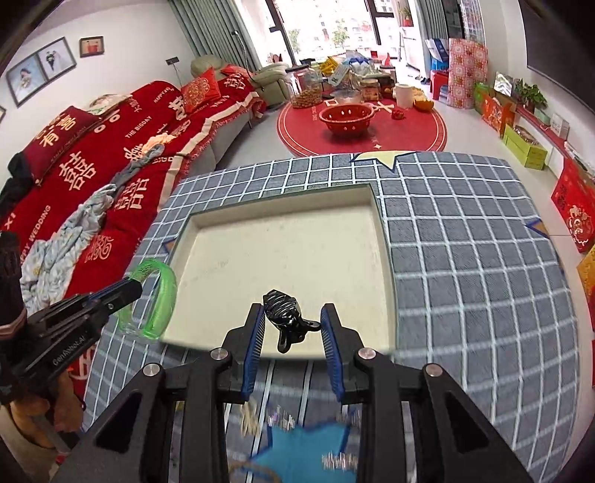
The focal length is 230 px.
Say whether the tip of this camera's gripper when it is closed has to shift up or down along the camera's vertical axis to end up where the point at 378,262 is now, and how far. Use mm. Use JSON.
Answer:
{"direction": "up", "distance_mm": 27}

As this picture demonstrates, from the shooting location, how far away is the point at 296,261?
27.7cm

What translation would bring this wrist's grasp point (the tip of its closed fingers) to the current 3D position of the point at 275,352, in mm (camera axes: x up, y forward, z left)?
(-62, 87, 17)

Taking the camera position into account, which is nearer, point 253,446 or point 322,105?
point 253,446

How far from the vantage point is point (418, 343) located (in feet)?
0.605

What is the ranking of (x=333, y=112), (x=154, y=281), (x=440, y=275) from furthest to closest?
(x=333, y=112) → (x=154, y=281) → (x=440, y=275)

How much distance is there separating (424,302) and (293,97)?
108.9 cm

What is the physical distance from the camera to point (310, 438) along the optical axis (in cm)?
16.0

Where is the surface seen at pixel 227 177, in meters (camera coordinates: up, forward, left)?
(0.165, 0.458, 0.136)

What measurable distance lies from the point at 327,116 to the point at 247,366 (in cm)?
78.6

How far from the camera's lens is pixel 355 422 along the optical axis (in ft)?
0.521

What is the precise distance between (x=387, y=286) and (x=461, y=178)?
245 mm

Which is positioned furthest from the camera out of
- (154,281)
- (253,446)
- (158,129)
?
(158,129)

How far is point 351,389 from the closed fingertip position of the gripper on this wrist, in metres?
0.071

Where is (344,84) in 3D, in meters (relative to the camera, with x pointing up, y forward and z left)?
(0.811, 0.855, -0.255)

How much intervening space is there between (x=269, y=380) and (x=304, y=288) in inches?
4.25

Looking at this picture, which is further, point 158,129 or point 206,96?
point 206,96

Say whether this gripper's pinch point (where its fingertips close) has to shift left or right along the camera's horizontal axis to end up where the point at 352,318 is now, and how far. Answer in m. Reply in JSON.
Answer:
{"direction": "right", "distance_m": 0.061}

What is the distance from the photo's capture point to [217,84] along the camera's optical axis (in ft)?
5.195

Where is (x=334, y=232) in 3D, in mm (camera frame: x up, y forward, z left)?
(28, 288, -55)

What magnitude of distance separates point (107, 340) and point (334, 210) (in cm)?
45.2

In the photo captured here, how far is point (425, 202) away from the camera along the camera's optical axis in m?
0.277

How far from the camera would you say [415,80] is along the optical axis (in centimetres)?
210.7

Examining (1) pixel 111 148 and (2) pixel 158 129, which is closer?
(1) pixel 111 148

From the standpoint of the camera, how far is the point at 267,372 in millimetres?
211

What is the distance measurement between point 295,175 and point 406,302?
11.16 inches

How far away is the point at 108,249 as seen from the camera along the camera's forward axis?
0.709 metres
